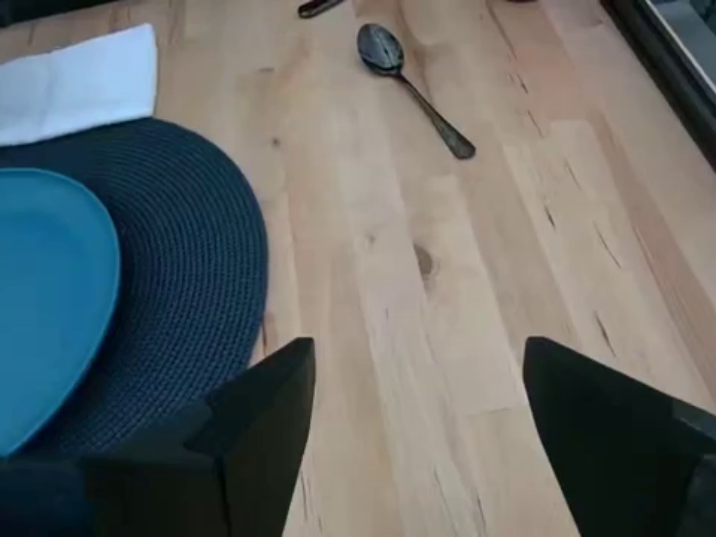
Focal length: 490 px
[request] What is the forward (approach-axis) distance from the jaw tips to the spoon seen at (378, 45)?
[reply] ~0.381 m
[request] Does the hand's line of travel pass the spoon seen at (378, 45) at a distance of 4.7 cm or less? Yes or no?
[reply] no
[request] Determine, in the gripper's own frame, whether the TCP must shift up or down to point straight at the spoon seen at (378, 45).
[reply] up
